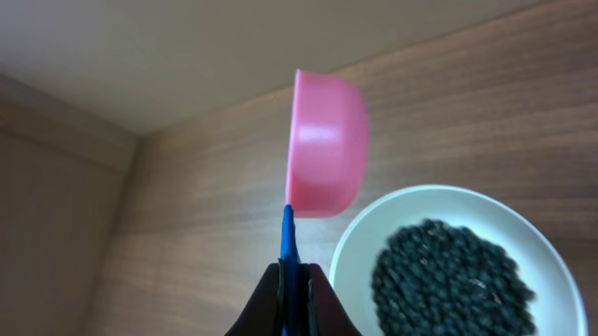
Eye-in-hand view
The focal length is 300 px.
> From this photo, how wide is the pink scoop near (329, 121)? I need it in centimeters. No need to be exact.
3 centimeters
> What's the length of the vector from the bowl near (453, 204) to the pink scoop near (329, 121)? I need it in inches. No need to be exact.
7 inches
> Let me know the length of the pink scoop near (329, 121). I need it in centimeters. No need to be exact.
6 centimeters
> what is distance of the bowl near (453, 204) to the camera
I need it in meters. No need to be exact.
0.25 meters
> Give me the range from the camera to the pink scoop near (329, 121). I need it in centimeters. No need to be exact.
13 centimeters
